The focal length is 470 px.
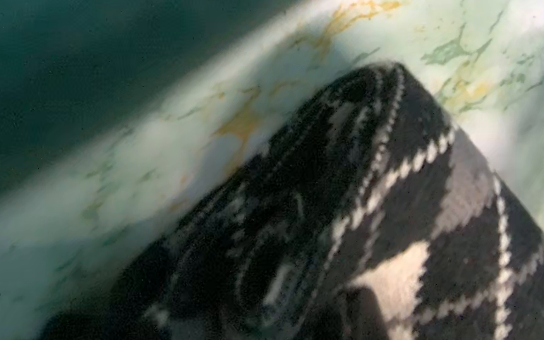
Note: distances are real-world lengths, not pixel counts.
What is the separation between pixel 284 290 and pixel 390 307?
22mm

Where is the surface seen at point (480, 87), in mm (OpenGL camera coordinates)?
(56, 20, -119)

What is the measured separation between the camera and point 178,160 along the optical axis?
0.101 m

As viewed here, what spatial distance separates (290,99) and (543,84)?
0.077 meters

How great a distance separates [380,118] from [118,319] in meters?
0.053

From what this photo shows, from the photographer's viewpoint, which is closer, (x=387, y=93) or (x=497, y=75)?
(x=387, y=93)

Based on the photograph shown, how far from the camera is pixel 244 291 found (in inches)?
3.40

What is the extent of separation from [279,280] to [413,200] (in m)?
0.026

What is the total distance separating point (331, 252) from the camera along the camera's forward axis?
0.269ft

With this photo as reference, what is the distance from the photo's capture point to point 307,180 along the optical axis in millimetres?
89

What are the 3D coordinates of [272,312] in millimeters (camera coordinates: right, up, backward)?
(1, -20, -83)

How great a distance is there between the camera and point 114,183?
0.325 ft

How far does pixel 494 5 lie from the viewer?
116 millimetres

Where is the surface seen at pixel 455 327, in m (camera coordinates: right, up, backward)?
(0.036, -0.027, -0.096)

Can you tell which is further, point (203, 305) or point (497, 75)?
point (497, 75)

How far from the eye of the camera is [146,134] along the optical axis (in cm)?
9.9

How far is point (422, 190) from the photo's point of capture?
0.087 meters

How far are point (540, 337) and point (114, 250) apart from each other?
3.38 inches

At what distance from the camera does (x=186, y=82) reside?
98 millimetres

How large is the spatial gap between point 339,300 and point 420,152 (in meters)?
0.028
